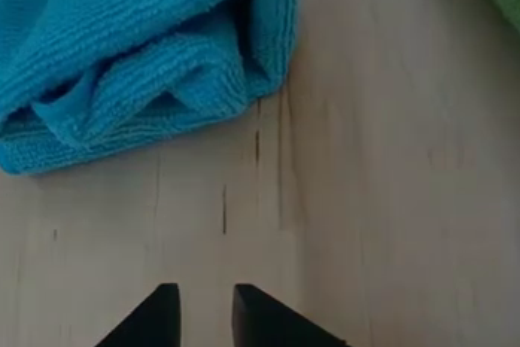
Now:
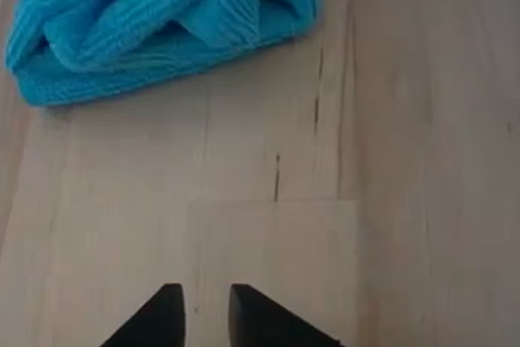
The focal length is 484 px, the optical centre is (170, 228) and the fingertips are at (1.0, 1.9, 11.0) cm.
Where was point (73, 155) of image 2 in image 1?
[44, 213]
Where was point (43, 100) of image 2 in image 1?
[21, 168]
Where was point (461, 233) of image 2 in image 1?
[391, 252]
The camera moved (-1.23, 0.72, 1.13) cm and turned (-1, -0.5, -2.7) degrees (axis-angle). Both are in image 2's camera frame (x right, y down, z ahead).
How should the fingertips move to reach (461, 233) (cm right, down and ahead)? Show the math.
Match in image 1: (391, 252)
Lens distortion: small
Without the rotation = (391, 252) rotated by (1, 0.5, 2.7) degrees = (395, 254)
Disparity in x = 395 - 461 = -66 px
Pixels from centre = 395 - 170 = 225 px
Depth = (focal length × move right - pixels from centre × move ahead) / disparity = (484 × (-1.23) - 225 × 1.13) / (-66) = (-595.32 - 254.25) / (-66) = -849.57 / (-66) = 12.9 cm
Right of the camera = (x - centre x) × depth / focal length = (461 - 170) × 12.9 / 484 = 7.8 cm
Down from the camera = (y - centre y) × depth / focal length = (233 - 228) × 12.9 / 484 = 0.1 cm
From the fingertips = (right, down, depth) - fingertips = (7.8, 0.1, 12.9) - (1.0, 1.9, 11.0) = (6.8, -1.8, 1.9) cm
Between the fingers? no
